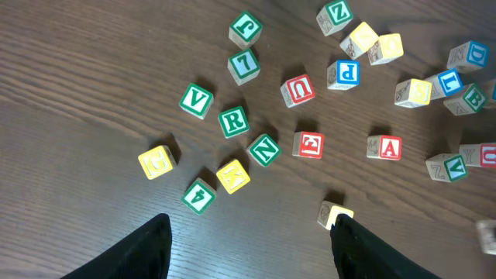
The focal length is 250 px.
Told to pick the object farther right in the photo, which should the robot choose: the yellow block at x=364, y=37 or the yellow cube at x=157, y=161?
Answer: The yellow block.
Which has fewer pixel columns between it and the image's left edge: the yellow block at x=364, y=37 or the yellow cube at x=157, y=161?
Answer: The yellow cube.
In a y-up frame laid over the photo, is the y component of the offset vector from the yellow cube at x=157, y=161 toward the yellow block at x=364, y=37 negative or positive?
Answer: Positive.
In top-left-origin pixel coordinates, would checking whether the y of the yellow block at x=364, y=37 exceeds the y of the yellow cube at x=157, y=161 return true?
Answer: No.
